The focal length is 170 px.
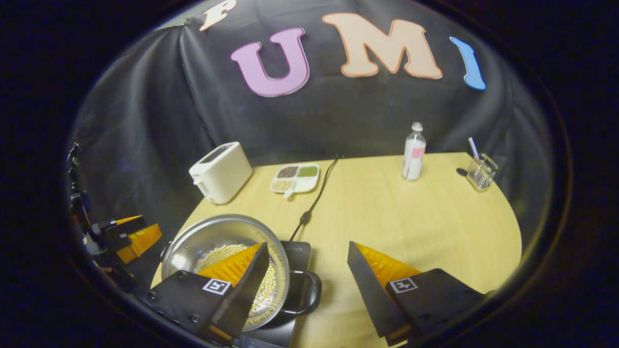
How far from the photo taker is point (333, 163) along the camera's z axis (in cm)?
58.2

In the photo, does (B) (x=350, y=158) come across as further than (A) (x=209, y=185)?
Yes

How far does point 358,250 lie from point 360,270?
2.1 cm

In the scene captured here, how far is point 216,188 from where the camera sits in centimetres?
40.8

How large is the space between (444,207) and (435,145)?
1.124 feet

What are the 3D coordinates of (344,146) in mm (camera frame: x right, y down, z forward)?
(131, -121, 592)

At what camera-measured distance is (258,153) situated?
668 millimetres

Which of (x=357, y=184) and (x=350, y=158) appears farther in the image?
(x=350, y=158)

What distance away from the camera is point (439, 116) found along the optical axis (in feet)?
1.39

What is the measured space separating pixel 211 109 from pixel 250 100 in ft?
0.66

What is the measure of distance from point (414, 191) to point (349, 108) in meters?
0.37

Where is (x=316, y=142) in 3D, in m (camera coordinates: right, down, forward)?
(0.025, -0.136, 0.602)

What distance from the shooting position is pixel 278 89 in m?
0.48

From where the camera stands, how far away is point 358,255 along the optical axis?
115mm

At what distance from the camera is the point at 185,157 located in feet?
1.59

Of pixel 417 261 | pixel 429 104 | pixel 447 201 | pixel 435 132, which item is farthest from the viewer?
pixel 435 132

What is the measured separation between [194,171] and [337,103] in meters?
0.50

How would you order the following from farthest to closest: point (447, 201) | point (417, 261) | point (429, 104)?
point (429, 104) → point (447, 201) → point (417, 261)

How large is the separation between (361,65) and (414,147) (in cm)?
33.0

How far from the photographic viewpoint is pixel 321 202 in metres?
0.43

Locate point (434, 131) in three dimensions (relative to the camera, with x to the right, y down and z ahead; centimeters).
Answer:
(48.8, -19.5, 47.0)

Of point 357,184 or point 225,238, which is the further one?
point 357,184

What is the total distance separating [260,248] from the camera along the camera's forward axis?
0.408 ft
